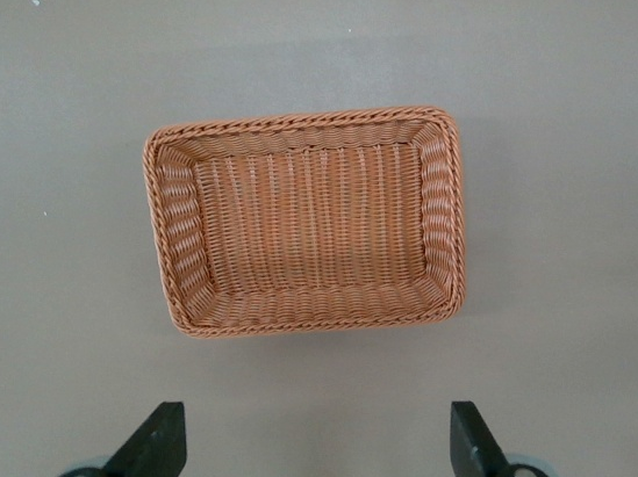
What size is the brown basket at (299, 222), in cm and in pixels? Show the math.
Actual size ≈ 33.2 cm
Opposite edges: (154, 233), (461, 211)
Size in the image = √((461 − 154)² + (233 − 211)²) = 308 px
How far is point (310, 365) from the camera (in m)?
0.58
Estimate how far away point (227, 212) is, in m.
0.55
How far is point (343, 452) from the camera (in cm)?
60.8
